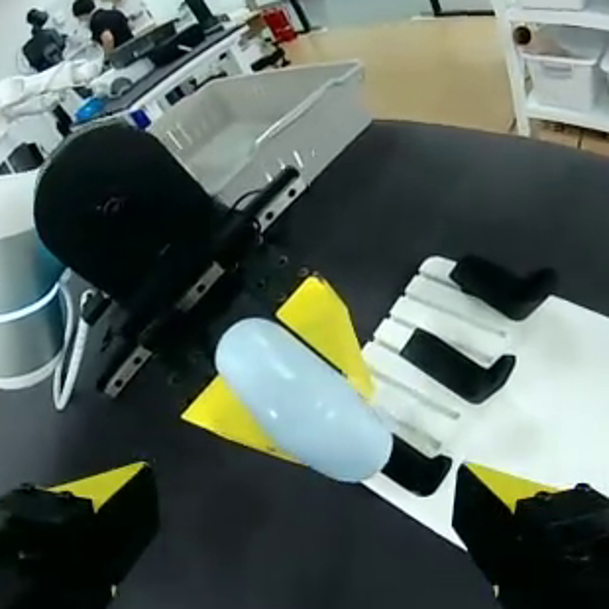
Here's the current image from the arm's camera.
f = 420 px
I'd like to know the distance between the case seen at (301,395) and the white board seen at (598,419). 178 mm
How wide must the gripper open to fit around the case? 23 mm
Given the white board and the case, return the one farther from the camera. the white board
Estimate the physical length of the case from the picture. 57 mm
